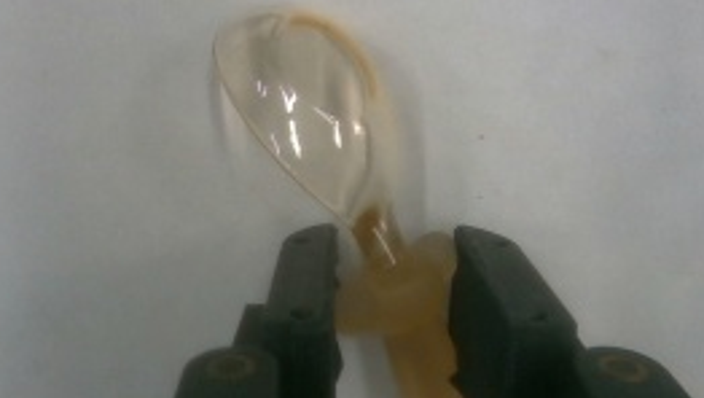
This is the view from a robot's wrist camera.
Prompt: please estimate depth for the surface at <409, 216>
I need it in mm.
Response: About 101 mm

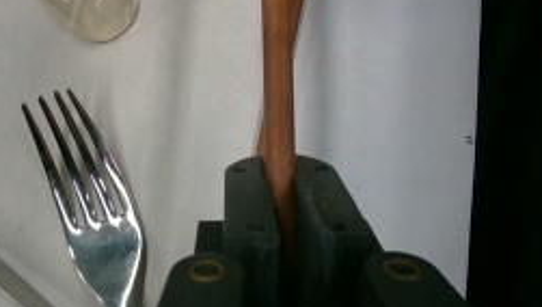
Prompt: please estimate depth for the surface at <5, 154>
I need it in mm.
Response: About 149 mm

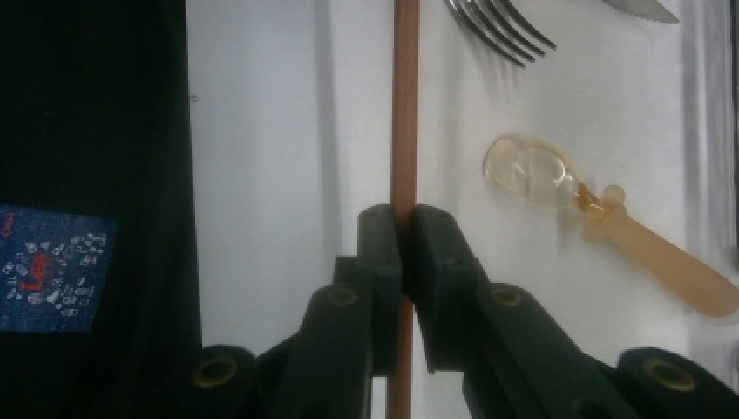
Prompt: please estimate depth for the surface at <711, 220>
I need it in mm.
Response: About 176 mm

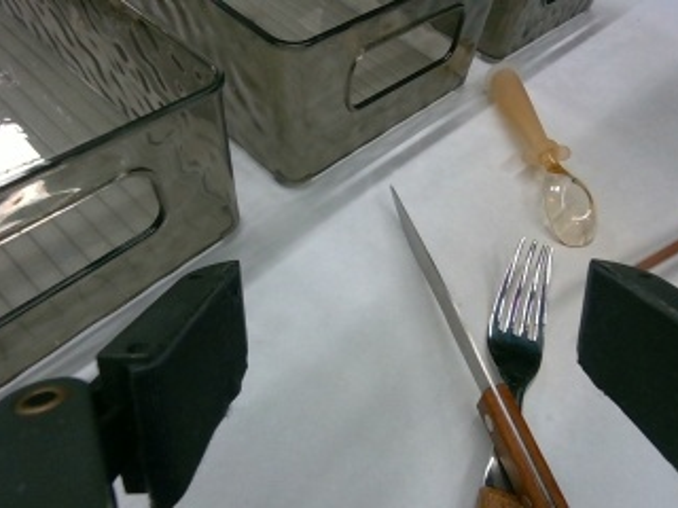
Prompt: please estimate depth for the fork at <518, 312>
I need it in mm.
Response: About 196 mm

